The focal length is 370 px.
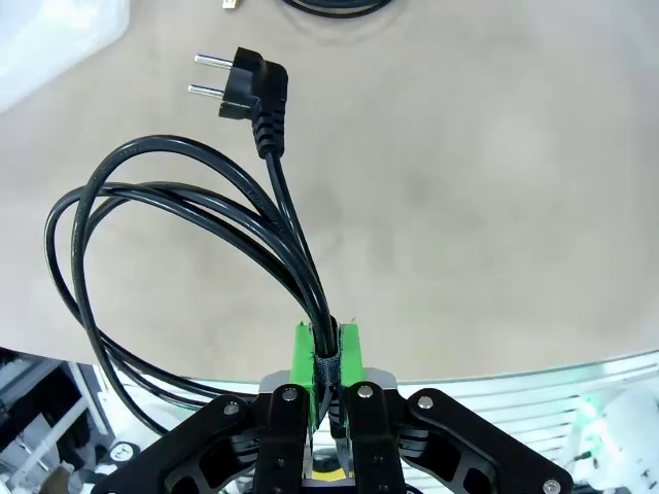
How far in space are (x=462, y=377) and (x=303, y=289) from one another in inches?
9.99

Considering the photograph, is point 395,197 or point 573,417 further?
point 573,417

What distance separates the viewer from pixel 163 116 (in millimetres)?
280

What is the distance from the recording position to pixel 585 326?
29.3 cm

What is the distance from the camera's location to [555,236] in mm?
275

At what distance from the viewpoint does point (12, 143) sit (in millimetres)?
300

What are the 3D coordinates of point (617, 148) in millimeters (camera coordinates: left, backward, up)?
(-254, -247, 92)

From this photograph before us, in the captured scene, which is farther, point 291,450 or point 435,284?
point 435,284

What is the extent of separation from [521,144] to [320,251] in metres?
0.184

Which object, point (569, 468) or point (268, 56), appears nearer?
point (268, 56)

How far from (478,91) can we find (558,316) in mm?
210

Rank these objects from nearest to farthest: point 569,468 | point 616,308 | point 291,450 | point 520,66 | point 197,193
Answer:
point 291,450, point 197,193, point 520,66, point 616,308, point 569,468

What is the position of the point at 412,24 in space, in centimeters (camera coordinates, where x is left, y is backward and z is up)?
(-6.5, -24.2, 17.4)

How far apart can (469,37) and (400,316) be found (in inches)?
9.25

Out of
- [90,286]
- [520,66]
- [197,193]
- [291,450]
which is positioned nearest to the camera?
[291,450]

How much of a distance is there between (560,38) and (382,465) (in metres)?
0.327

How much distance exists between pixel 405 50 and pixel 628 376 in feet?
2.023

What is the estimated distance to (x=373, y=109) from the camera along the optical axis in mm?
264

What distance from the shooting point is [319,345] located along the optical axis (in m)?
0.136

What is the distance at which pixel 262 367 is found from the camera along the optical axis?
0.335 metres

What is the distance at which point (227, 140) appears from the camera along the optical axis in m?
0.281

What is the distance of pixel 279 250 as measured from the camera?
0.408 ft

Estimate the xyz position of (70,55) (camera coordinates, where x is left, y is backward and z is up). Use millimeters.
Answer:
(254, -268, 196)
